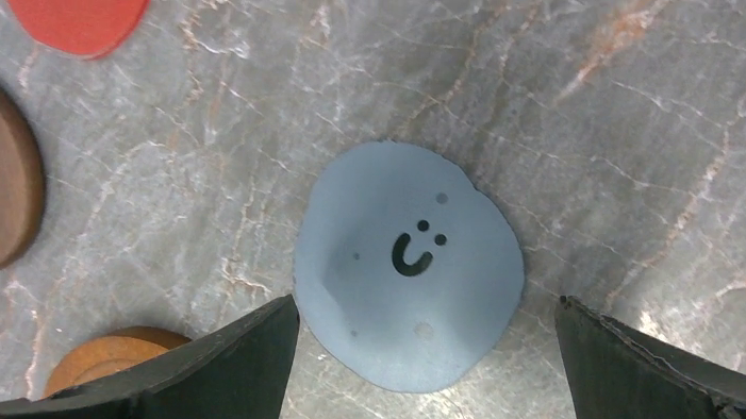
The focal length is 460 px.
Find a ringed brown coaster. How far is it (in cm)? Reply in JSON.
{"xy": [10, 155], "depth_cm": 18.4}
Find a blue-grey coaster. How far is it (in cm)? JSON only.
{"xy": [408, 257], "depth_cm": 16.0}
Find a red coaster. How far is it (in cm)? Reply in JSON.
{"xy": [82, 26], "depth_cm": 17.2}
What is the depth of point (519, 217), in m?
0.151
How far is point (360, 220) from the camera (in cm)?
16.1
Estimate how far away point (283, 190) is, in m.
0.167
